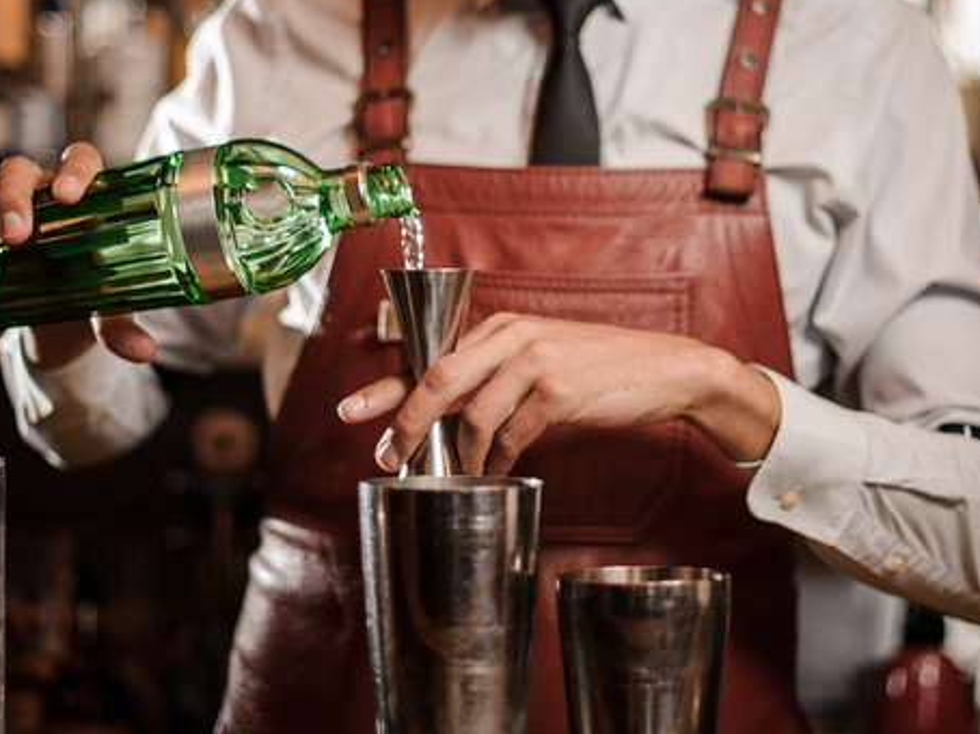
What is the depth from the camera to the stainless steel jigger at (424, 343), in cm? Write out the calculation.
Edges: (428, 268), (428, 476)
Actual size parallel to the image plane ≈ 12.3 cm
Apparent size = 476 - 268 = 208 px
Focal length ≈ 1690 px
Distance from the camera = focal length * actual size / apparent size = 1690 * 12.3 / 208 = 99.9 cm
